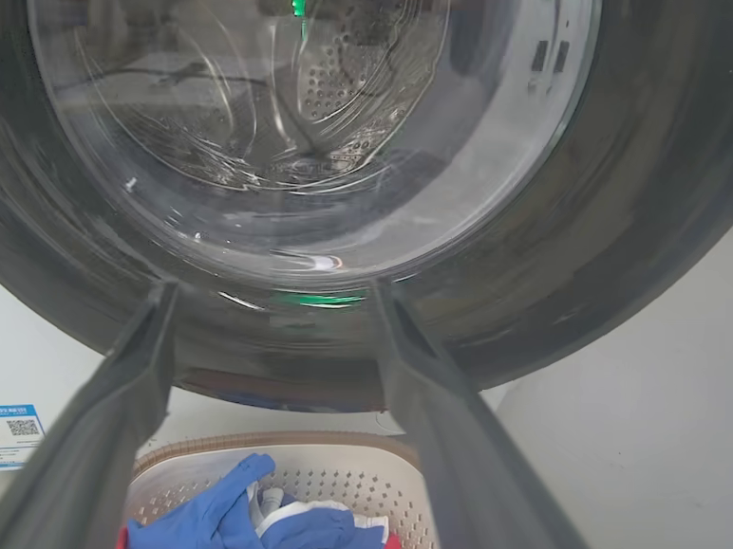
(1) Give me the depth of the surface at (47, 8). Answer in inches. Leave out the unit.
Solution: 9.2
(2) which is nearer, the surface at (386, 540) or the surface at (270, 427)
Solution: surface at (386, 540)
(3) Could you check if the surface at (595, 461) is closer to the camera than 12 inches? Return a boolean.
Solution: false
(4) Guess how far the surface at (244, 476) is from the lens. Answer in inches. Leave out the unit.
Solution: 14.6
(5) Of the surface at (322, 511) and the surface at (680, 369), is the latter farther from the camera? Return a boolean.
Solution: true
